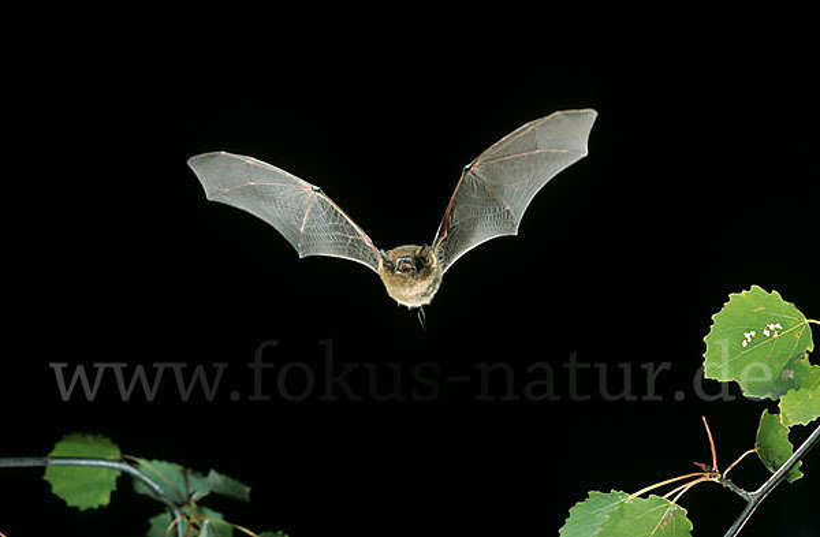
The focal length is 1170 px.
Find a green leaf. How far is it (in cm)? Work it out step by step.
Pixel: (759, 345)
Endpoints: (723, 306), (798, 386)
Apparent size = sqrt((798 - 723)**2 + (386 - 306)**2) = 110 px
Real size ~ 4.3 cm
Distance from the camera = focal length * real size / apparent size = 1170 * 4.3 / 110 = 45.7 cm
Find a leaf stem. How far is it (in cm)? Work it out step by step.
Pixel: (666, 483)
Endpoints: (629, 495), (705, 473)
Apparent size = sqrt((705 - 629)**2 + (495 - 473)**2) = 79 px
Real size ~ 3.2 cm
Distance from the camera = focal length * real size / apparent size = 1170 * 3.2 / 79 = 47.4 cm
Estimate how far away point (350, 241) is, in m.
0.673
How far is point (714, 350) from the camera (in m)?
0.465
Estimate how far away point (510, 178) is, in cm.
68.7
